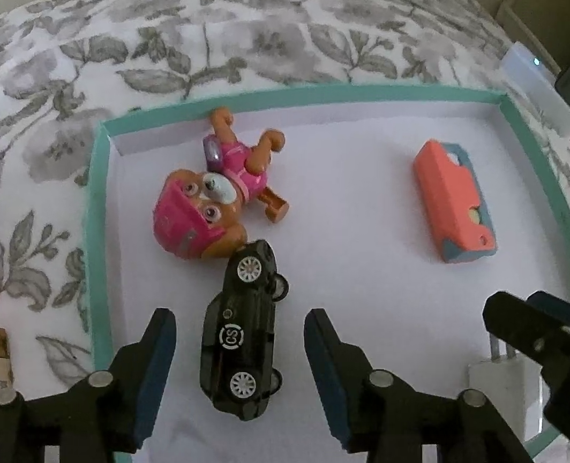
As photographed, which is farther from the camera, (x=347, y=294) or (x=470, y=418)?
(x=347, y=294)

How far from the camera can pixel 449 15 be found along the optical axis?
30.3 centimetres

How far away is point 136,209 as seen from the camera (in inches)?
6.40

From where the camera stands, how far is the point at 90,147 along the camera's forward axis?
0.179m

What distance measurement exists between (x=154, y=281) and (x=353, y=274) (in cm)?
9.8

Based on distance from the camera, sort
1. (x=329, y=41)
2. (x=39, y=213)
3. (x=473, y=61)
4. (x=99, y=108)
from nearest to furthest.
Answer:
(x=39, y=213)
(x=99, y=108)
(x=329, y=41)
(x=473, y=61)

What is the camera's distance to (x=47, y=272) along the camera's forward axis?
146 millimetres

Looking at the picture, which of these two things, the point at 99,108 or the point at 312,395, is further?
the point at 99,108

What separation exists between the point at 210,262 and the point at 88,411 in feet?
0.339

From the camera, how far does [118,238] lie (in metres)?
0.154

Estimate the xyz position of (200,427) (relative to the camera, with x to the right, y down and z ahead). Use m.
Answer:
(-0.035, 0.089, 0.127)

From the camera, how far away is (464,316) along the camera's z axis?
16.1 centimetres

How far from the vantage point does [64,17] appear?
239 mm

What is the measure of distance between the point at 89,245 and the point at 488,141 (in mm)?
272

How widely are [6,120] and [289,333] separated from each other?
0.856 ft

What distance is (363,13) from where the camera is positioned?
0.875 ft

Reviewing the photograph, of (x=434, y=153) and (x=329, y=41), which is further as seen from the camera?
(x=329, y=41)

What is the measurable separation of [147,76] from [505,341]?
0.865ft

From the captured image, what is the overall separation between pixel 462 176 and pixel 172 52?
219 millimetres

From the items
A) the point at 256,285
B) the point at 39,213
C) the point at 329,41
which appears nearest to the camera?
the point at 256,285

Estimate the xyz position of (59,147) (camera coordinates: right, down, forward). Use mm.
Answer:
(-147, -57, 176)

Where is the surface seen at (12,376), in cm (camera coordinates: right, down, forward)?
(-14.5, 8.1, 12.0)

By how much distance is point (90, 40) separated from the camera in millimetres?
199
